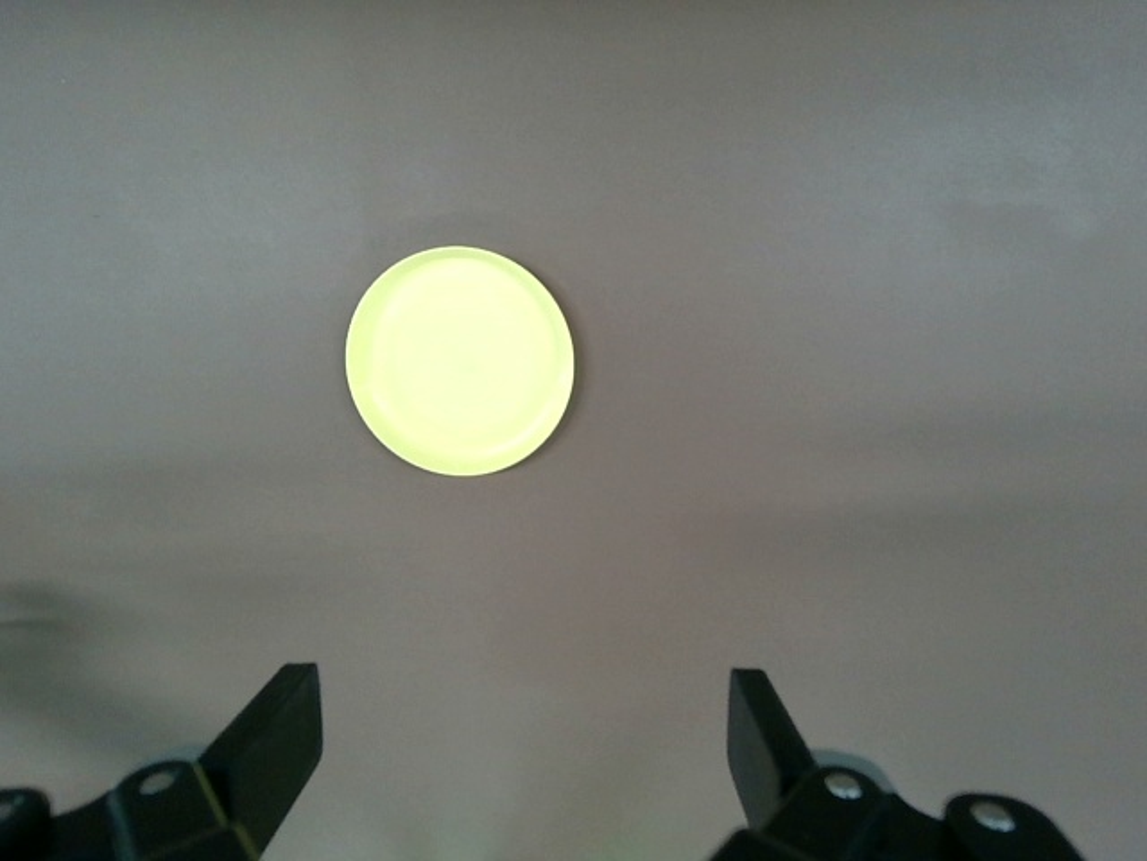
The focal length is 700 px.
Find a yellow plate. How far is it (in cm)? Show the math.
Pixel: (459, 345)
Edges: (459, 246), (459, 474)
Span in pixels = 474 - 246 = 228 px
Physical span ≈ 18.5 cm
Distance = focal length · physical span / span in pixels = 700 · 18.5 / 228 = 56.8 cm
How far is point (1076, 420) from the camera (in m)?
0.573
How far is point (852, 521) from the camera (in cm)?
59.5
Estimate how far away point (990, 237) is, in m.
0.547
